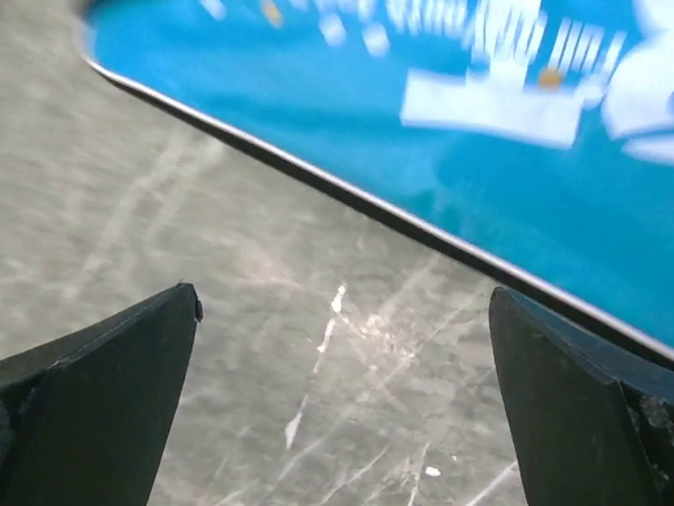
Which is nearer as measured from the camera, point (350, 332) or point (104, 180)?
point (350, 332)

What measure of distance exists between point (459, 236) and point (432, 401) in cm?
10.2

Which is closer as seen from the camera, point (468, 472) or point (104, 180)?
point (468, 472)

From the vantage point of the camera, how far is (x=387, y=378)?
11.65 inches

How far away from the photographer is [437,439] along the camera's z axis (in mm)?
287

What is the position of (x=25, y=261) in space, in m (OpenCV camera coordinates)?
(-0.236, 0.006, 0.398)

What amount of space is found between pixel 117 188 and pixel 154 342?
0.271m

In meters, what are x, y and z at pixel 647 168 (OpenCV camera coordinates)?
(0.134, -0.036, 0.215)

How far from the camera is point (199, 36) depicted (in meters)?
0.290

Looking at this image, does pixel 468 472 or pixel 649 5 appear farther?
pixel 468 472

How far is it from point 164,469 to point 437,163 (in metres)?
0.276

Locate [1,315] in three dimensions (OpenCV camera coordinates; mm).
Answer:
(-260, 48, 409)

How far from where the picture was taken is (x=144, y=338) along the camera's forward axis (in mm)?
118

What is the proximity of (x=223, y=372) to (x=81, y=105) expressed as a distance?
21.6 cm

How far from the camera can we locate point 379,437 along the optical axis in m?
0.299

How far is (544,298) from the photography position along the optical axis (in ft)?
0.763

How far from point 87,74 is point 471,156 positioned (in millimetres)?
285

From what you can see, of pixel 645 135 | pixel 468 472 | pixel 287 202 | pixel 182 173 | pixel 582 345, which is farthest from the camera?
pixel 182 173

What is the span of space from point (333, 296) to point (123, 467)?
0.202 meters

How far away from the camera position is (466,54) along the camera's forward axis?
24.1cm

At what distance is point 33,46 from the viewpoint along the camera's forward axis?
38.6 centimetres

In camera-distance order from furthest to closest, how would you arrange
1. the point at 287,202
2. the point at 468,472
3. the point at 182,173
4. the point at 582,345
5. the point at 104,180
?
the point at 104,180, the point at 182,173, the point at 287,202, the point at 468,472, the point at 582,345

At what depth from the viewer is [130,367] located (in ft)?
0.364
